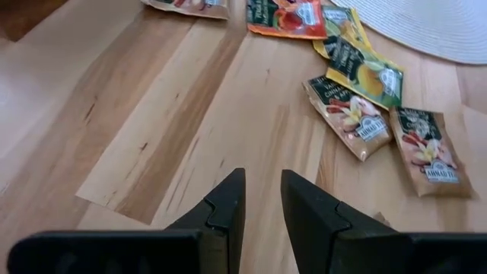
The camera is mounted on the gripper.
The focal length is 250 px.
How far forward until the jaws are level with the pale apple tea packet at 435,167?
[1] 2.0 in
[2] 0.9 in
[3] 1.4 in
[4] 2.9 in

[4]

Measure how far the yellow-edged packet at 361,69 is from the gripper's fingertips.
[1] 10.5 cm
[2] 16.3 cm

[2]

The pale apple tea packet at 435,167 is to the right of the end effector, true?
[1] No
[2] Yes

[2]

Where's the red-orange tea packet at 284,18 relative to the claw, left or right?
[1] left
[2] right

[2]

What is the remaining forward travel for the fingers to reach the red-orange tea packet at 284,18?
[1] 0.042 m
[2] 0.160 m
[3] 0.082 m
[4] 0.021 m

[2]

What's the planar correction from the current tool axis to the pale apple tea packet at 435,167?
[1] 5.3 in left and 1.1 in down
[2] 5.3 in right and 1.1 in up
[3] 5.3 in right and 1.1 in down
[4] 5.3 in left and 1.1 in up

[3]

